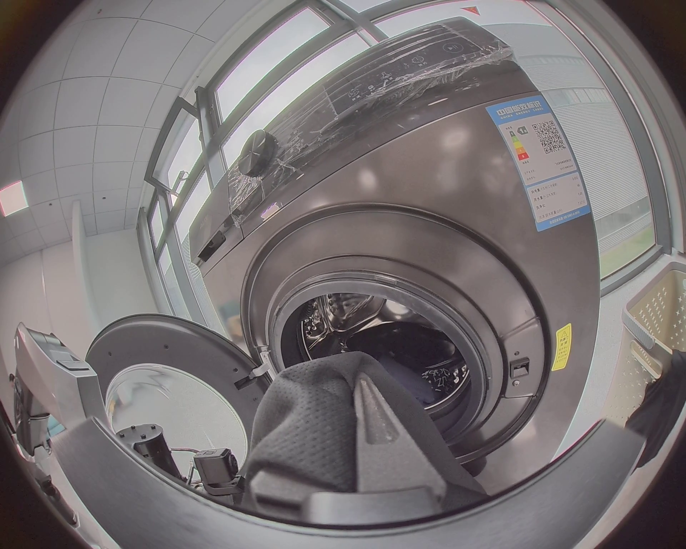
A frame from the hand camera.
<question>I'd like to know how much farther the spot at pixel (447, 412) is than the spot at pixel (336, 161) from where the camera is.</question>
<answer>About 7.5 centimeters further away.</answer>
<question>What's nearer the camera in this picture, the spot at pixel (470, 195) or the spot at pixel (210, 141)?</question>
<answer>The spot at pixel (470, 195) is closest.</answer>
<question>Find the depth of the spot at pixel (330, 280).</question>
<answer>About 20.3 centimeters from the camera.</answer>
